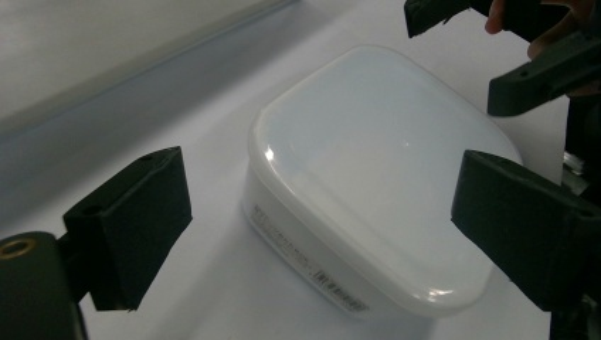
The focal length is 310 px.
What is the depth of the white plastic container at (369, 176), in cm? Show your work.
Real span: about 11.6 cm
Edges: (271, 103), (492, 273)
Span in pixels = sqrt((492 - 271)^2 + (273 - 103)^2) = 279 px
Distance from the camera = focal length * real span / span in pixels = 310 * 11.6 / 279 = 12.9 cm
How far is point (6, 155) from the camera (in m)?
0.152
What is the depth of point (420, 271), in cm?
11.5
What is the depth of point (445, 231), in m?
0.130
